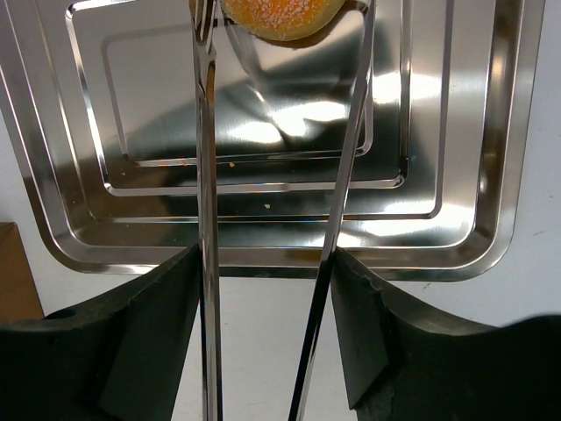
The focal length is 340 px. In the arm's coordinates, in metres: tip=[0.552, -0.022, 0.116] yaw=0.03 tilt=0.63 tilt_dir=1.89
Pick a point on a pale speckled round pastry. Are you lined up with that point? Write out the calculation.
Pale speckled round pastry: at (273, 19)
Where the gripper would land if lowered straight down: (300, 201)
Error right in the picture ≈ -0.011 m
Error up in the picture ≈ 0.106 m
Picture right, in the arm's axes = (cos(yaw), sin(yaw)) = (cos(0.03), sin(0.03)) = (1.000, 0.030)
Picture up, in the arm's axes = (-sin(yaw), cos(yaw)) = (-0.030, 1.000)
Move = error right × picture right + error up × picture up = -0.011 × (1.000, 0.030) + 0.106 × (-0.030, 1.000) = (-0.014, 0.106) m
Target = tip + move = (0.552, -0.022) + (-0.014, 0.106) = (0.538, 0.084) m
Length of the move = √((-0.014)² + 0.106²) = 0.107 m
Lined up (within 0.02 m)? 0.107 ≥ 0.02, so no
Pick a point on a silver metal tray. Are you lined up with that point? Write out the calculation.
Silver metal tray: at (98, 96)
Where the gripper would land if lowered straight down: (300, 201)
Error right in the picture ≈ -0.147 m
Error up in the picture ≈ 0.069 m
Picture right, in the arm's axes = (cos(yaw), sin(yaw)) = (cos(0.03), sin(0.03)) = (1.000, 0.030)
Picture up, in the arm's axes = (-sin(yaw), cos(yaw)) = (-0.030, 1.000)
Move = error right × picture right + error up × picture up = -0.147 × (1.000, 0.030) + 0.069 × (-0.030, 1.000) = (-0.149, 0.065) m
Target = tip + move = (0.552, -0.022) + (-0.149, 0.065) = (0.403, 0.043) m
Length of the move = √((-0.149)² + 0.065²) = 0.163 m
Lined up (within 0.02 m)? 0.163 ≥ 0.02, so no
